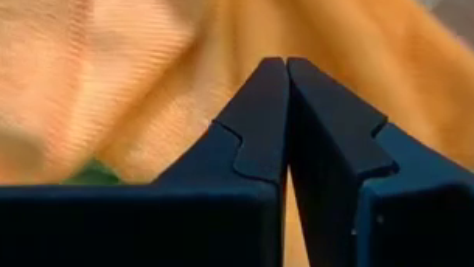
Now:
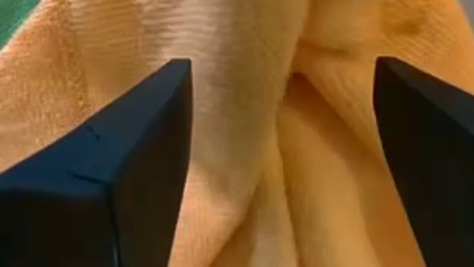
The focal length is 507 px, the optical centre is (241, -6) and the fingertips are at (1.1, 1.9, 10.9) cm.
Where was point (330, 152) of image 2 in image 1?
[266, 0]
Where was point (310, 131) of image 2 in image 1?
out of view
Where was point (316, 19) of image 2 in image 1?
out of view
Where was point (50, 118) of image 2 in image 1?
out of view
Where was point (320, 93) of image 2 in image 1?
out of view
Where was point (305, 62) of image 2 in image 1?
out of view
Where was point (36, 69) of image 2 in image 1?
out of view
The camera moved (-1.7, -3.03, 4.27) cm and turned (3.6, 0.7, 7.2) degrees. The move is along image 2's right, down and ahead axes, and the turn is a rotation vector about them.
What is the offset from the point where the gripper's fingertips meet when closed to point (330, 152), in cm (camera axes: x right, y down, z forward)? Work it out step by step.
Same point in image 1: (266, 0)
Lens distortion: small
Without the rotation = (266, 0) rotated by (-3.6, -0.7, -7.2) degrees = (262, 29)
Parallax in y = 29 - 152 = -123 px
Pixels from centre = 29 - (-6) = 35 px
Depth = (focal length × move down - pixels from centre × move ahead) / parallax = (507 × (-3.03) - 35 × 4.27) / (-123) = (-1536.21 - 149.45) / (-123) = -1685.66 / (-123) = 13.7 cm
Right of the camera = (x - centre x) × depth / focal length = (330 - 241) × 13.7 / 507 = 2.4 cm
Down from the camera = (y - centre y) × depth / focal length = (152 - (-6)) × 13.7 / 507 = 4.3 cm
From the fingertips = (right, down, depth) - fingertips = (2.4, 4.3, 13.7) - (1.1, 1.9, 10.9) = (1.3, 2.4, 2.8) cm
Is that point where the fingertips would close? no
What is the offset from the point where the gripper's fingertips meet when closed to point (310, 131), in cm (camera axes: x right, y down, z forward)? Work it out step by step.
Same point in image 1: out of view, so can't triangulate
Depth by eye ≈ 13.2 cm
Right of the camera = (x - centre x) × depth / focal length = (310 - 241) × 13.2 / 507 = 1.8 cm
Down from the camera = (y - centre y) × depth / focal length = (131 - (-6)) × 13.2 / 507 = 3.6 cm
From the fingertips = (right, down, depth) - fingertips = (1.8, 3.6, 13.2) - (1.1, 1.9, 10.9) = (0.7, 1.7, 2.3) cm
Is that point where the fingertips would close? no
